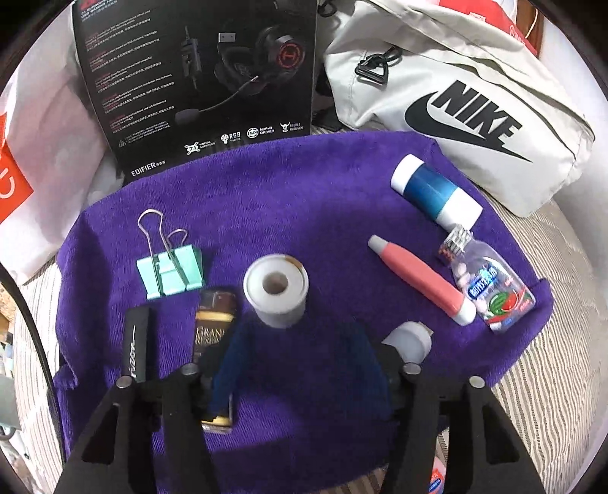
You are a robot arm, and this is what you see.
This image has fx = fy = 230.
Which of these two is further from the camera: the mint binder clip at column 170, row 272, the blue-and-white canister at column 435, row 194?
The blue-and-white canister
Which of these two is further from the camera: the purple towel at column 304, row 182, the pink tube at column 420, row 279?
The purple towel
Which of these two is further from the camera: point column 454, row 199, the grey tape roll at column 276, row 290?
Point column 454, row 199
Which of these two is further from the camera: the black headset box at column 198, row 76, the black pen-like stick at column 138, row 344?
The black headset box
